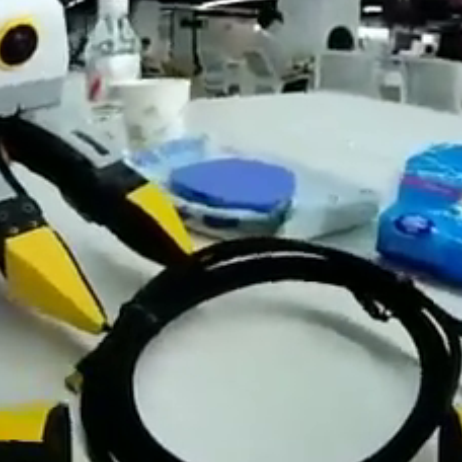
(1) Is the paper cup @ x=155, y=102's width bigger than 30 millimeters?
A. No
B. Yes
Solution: B
